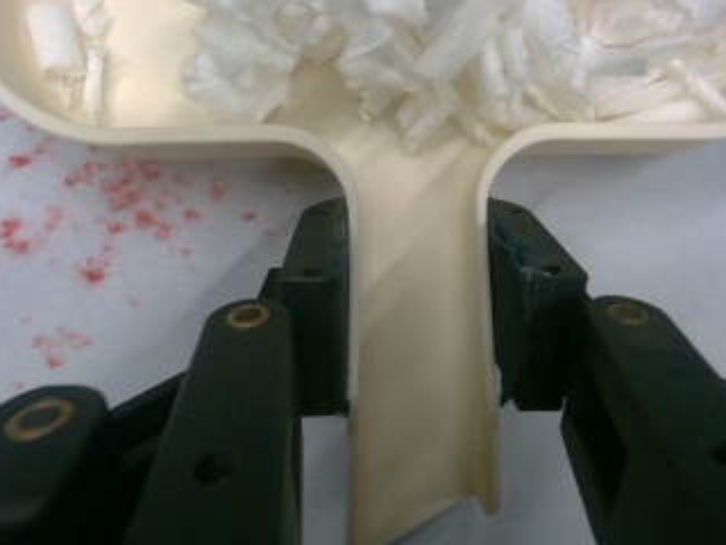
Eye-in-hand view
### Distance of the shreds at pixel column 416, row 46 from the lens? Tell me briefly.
Approximately 9 centimeters.

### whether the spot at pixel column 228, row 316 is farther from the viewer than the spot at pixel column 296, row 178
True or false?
False.

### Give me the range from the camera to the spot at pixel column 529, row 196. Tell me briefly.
Looks like 11 centimeters.

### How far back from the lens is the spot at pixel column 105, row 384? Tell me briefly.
11 centimeters, roughly.

